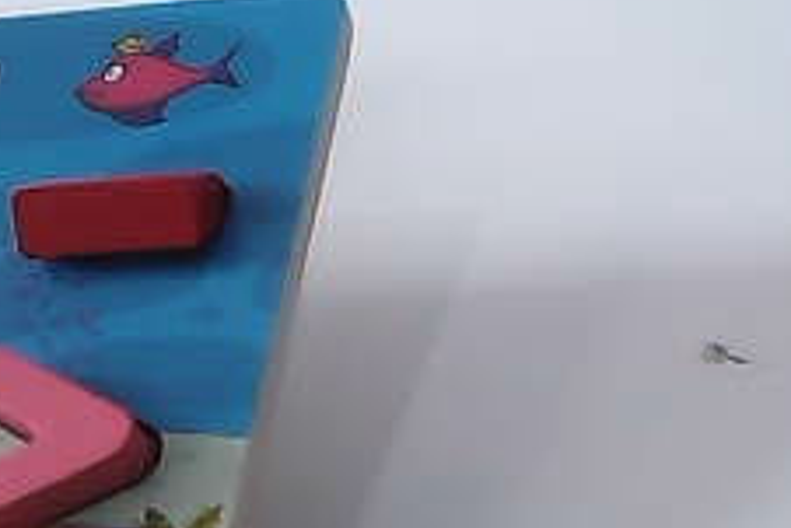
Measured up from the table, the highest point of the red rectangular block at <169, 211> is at 5.8cm.
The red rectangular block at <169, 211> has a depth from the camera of 25.8cm.
